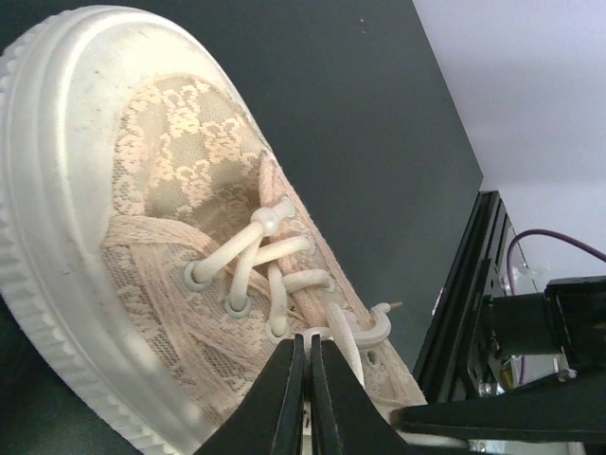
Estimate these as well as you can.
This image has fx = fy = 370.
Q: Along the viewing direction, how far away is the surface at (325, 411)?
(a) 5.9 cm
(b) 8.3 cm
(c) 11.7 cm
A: (a) 5.9 cm
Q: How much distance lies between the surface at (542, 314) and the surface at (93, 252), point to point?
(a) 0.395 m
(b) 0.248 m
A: (a) 0.395 m
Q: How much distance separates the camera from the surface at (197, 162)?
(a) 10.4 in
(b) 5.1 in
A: (b) 5.1 in
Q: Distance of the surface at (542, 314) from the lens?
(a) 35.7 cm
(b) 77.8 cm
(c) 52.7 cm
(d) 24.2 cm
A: (a) 35.7 cm
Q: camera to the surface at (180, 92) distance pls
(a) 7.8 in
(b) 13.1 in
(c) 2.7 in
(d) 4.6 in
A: (d) 4.6 in
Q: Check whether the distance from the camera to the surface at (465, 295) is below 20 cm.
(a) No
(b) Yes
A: (a) No
